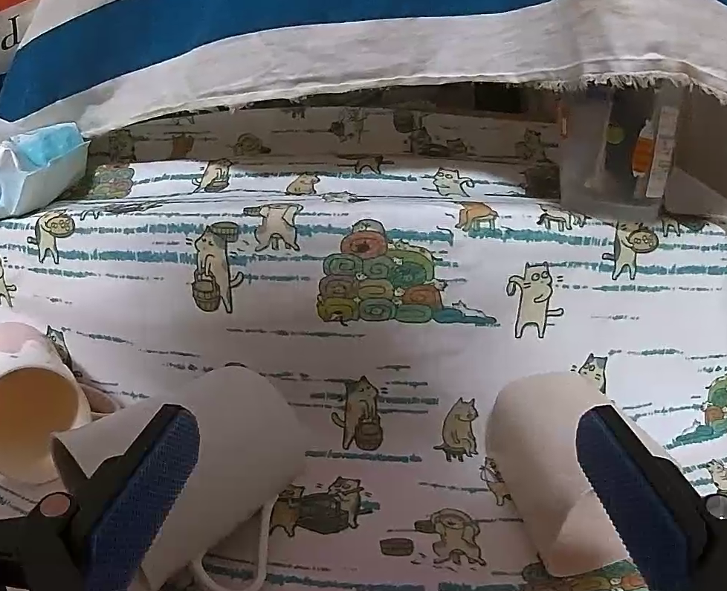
Range to point (524, 500) (cm)?
21.3 cm.
What's the camera's distance to point (508, 538) (cm)?
20.9 cm.
Between point (651, 215) and point (155, 85), which is nearer the lens?
Point (651, 215).
Would you say point (331, 41) or point (94, 106) is farther from the camera?
Point (94, 106).
Tell me the distance from the viewpoint to point (309, 55). Report lengths in cm.
25.4 cm.
How distant is point (524, 500) from point (508, 538) (cm)?
2.3 cm.
